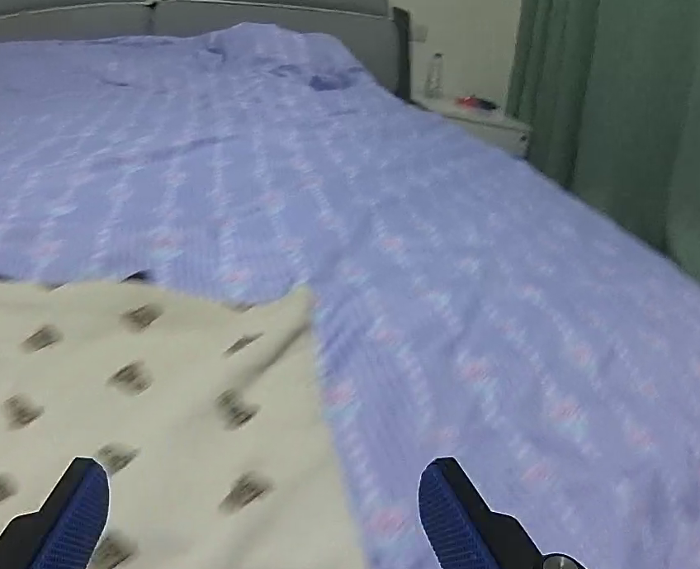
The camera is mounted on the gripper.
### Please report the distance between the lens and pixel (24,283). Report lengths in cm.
31.3 centimetres

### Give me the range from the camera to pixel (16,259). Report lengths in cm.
34.5 centimetres

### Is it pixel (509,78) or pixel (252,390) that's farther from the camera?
pixel (509,78)

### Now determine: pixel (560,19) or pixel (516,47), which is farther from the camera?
pixel (516,47)

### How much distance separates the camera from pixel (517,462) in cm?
27.3 centimetres

